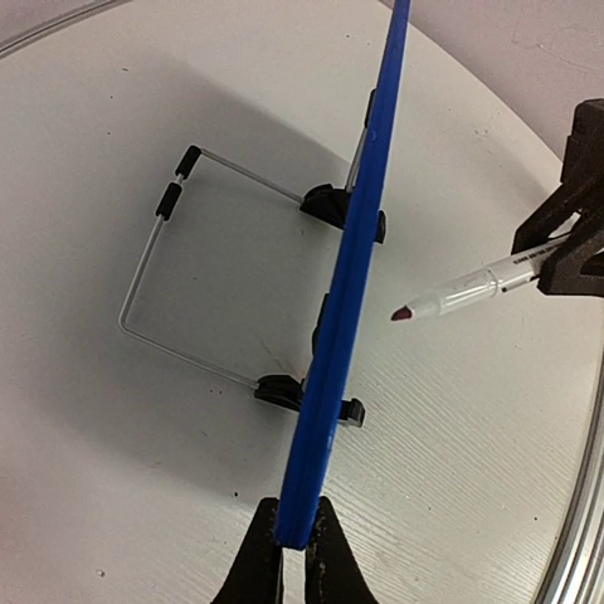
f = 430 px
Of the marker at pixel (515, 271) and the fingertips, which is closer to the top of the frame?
the marker at pixel (515, 271)
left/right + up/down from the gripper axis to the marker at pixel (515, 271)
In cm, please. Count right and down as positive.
(6.7, -4.1)
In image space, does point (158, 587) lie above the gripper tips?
no
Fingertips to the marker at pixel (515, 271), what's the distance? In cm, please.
9.3
